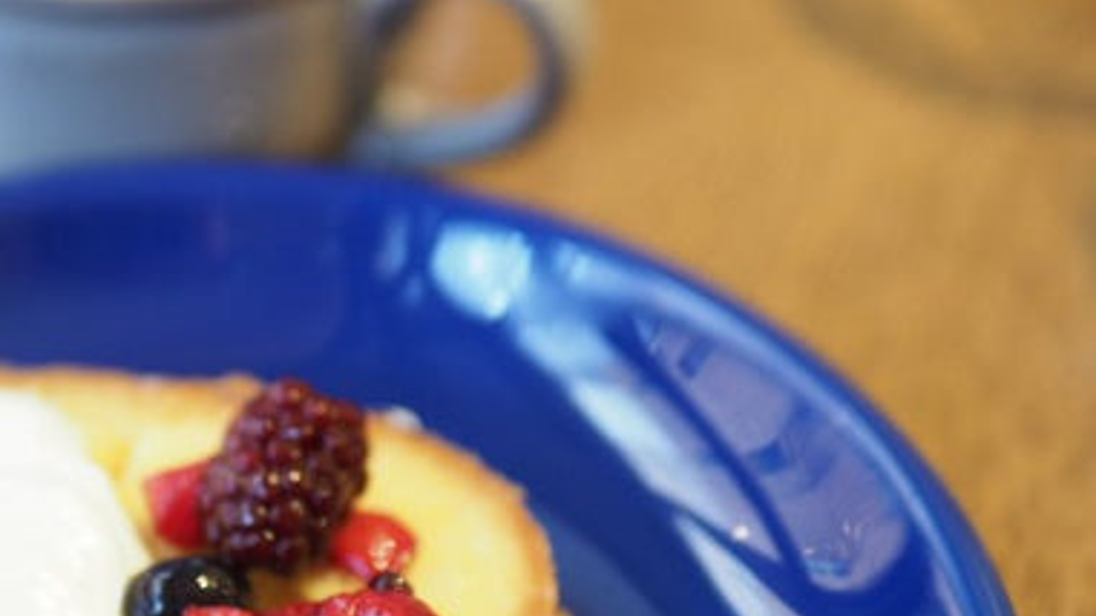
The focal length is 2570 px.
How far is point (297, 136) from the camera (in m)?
0.375
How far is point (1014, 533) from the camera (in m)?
0.340
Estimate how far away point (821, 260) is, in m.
0.391
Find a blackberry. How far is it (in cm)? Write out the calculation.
Position in the image: (283, 479)
Edge pixels: (237, 562), (329, 398)
Apparent span = √((329 - 237)² + (562 - 398)²) = 188 px
True span ≈ 2.2 cm
Depth = focal length × true span / apparent span = 2570 × 2.2 / 188 = 30.1 cm
